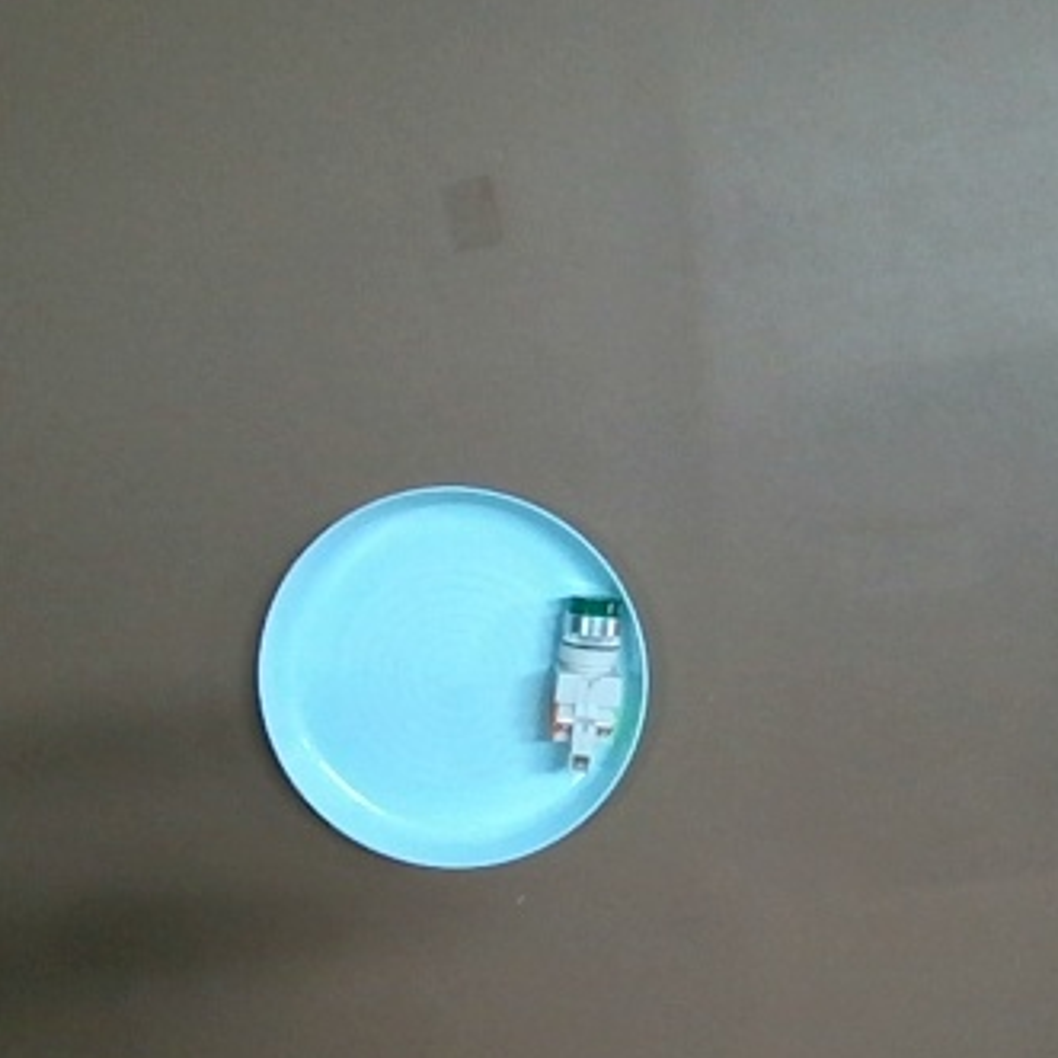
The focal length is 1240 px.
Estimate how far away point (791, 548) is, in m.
0.590
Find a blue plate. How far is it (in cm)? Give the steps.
Position in the image: (413, 621)
Endpoints: (260, 677), (647, 677)
Span in the image = 647 - 260 = 387 px
Real span ≈ 18.4 cm
Depth = focal length · real span / span in the image = 1240 · 18.4 / 387 = 59.0 cm
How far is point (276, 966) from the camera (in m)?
0.628
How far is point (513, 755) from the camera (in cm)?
60.6
